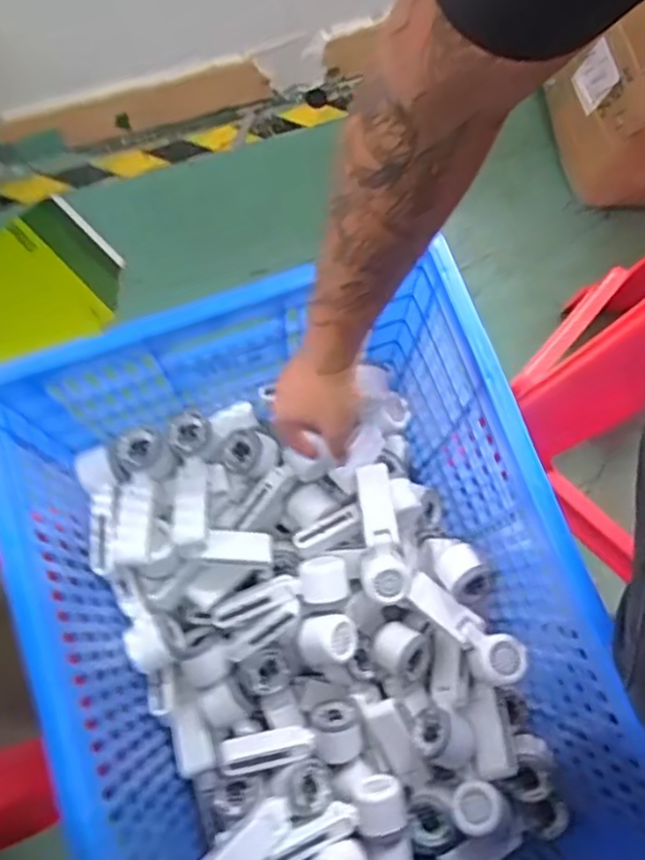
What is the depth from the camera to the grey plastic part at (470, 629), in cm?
80.6
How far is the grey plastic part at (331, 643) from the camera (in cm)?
81.0
